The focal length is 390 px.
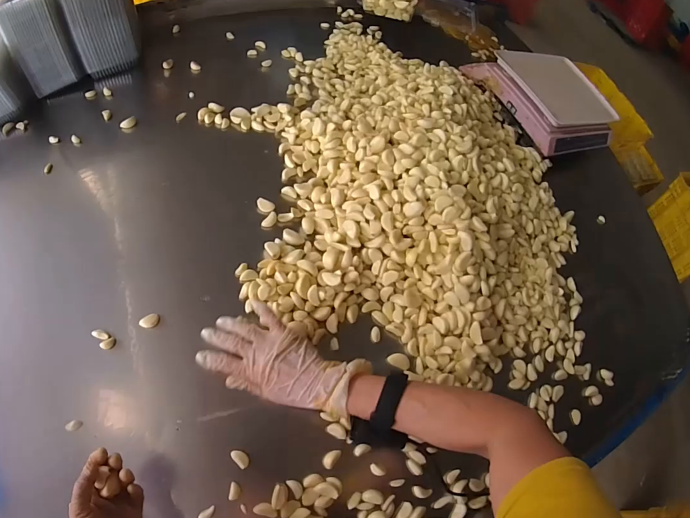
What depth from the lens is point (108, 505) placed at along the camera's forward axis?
0.290 metres

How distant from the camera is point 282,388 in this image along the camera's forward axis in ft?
1.455

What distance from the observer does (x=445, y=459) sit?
48.3 cm

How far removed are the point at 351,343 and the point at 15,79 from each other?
0.860m

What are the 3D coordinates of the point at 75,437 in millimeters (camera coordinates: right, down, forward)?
(-756, 505, 842)

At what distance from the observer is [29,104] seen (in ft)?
2.031

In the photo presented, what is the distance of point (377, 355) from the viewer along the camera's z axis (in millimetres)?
542

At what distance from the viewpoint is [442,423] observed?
0.373 meters

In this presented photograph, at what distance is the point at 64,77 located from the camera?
0.615 m

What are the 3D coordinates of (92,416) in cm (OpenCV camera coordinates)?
(-76.4, 48.0, 95.2)

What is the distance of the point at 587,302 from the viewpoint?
0.867 metres

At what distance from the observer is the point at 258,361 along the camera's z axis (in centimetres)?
44.9

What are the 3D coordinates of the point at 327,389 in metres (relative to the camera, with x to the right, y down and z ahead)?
(-0.017, 0.147, 0.429)
